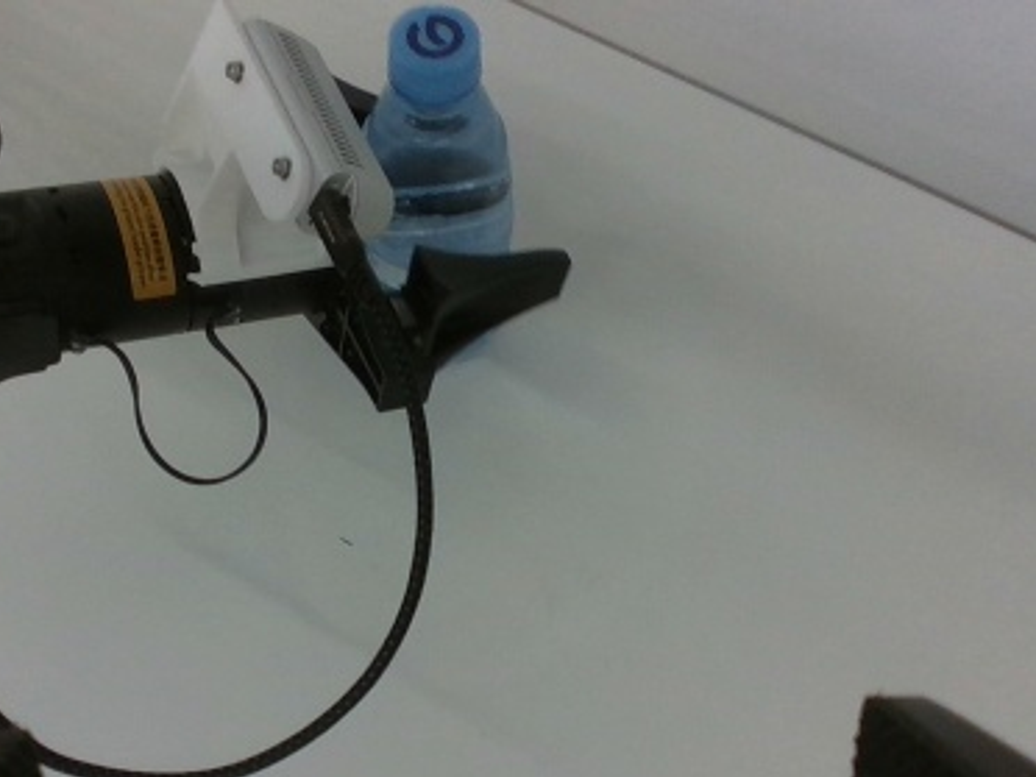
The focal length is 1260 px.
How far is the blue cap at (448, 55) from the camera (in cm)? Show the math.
True size ≈ 3.2 cm
Opposite edges: (391, 55), (480, 55)
Size in the image = 480 − 391 = 89 px
Depth = focal length × true size / size in the image = 1260 × 3.2 / 89 = 45.3 cm
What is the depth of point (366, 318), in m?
0.444
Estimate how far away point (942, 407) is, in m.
0.560
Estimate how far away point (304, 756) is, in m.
0.488
